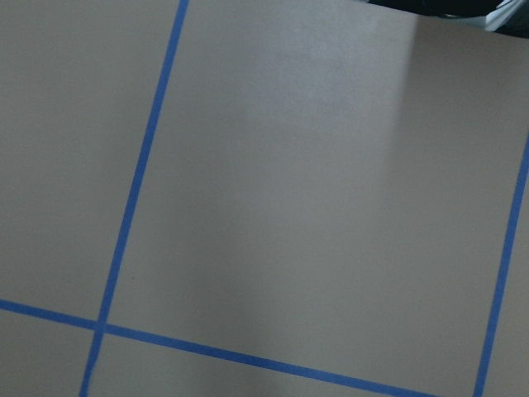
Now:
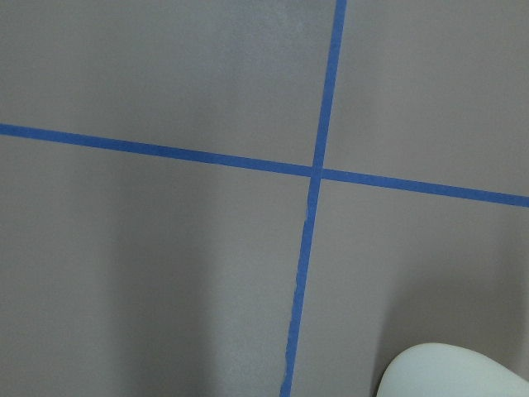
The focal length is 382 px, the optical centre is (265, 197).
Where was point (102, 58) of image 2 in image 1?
[293, 293]
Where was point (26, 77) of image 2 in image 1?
[225, 304]
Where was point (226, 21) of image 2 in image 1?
[404, 268]
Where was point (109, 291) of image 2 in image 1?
out of view
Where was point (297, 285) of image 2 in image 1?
out of view
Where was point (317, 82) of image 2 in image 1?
[481, 327]
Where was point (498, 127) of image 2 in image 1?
out of view
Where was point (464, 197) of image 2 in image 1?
out of view
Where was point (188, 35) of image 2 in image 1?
[370, 278]
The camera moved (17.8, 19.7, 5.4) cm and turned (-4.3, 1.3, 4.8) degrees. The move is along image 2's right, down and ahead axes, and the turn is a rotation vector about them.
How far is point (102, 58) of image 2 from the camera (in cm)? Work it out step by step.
Match in image 1: (293, 293)
Lens distortion: small
Without the rotation = (293, 293) rotated by (4.3, -1.3, -4.8) degrees = (291, 261)
Disparity in y = 261 − 58 = 203 px
Pixels from centre = 261 − 197 = 64 px
Depth = (focal length × move down − pixels from centre × move ahead) ÷ disparity = (382 × 19.7 − 64 × 5.4) ÷ 203 = (7525.4 − 345.6) ÷ 203 = 7179.8 ÷ 203 = 35.4 cm
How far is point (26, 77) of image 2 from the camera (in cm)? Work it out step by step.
Match in image 1: (225, 304)
Lens distortion: small
Without the rotation = (225, 304) rotated by (4.3, -1.3, -4.8) degrees = (225, 277)
Disparity in y = 277 − 77 = 200 px
Pixels from centre = 277 − 197 = 80 px
Depth = (focal length × move down − pixels from centre × move ahead) ÷ disparity = (382 × 19.7 − 80 × 5.4) ÷ 200 = (7525.4 − 432) ÷ 200 = 7093.4 ÷ 200 = 35.5 cm
